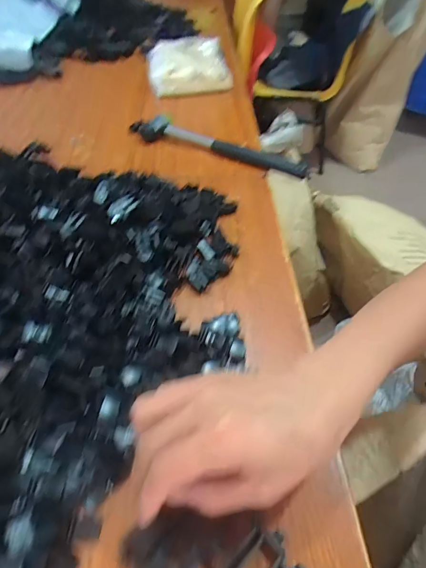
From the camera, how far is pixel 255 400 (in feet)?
0.64

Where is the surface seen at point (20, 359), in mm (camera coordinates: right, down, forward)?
(-139, 54, 263)

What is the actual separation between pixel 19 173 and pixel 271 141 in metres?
0.62

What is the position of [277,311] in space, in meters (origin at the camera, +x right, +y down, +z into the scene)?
(0.058, 0.025, 0.328)

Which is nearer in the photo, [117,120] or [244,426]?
[244,426]

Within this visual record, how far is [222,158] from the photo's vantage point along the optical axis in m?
0.49

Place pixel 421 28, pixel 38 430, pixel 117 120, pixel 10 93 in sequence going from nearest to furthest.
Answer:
1. pixel 38 430
2. pixel 117 120
3. pixel 10 93
4. pixel 421 28

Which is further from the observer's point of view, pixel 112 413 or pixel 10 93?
pixel 10 93

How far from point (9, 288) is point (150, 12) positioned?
93.6 centimetres

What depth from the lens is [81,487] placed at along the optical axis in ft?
0.74

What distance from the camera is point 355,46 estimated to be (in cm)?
122.8

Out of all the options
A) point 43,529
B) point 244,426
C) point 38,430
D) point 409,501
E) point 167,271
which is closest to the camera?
point 244,426

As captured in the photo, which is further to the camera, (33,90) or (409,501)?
(33,90)

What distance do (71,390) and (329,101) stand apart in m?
1.54

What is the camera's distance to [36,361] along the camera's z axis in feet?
0.84

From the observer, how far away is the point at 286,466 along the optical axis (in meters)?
0.18

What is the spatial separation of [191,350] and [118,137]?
377 mm

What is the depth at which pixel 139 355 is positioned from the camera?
0.915ft

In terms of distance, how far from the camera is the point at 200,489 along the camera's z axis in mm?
184

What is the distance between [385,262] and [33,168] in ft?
2.18

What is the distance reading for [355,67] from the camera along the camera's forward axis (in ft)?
4.36

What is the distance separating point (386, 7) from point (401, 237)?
115.4cm

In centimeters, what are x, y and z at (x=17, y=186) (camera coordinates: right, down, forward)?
(-19.2, -9.6, 35.7)
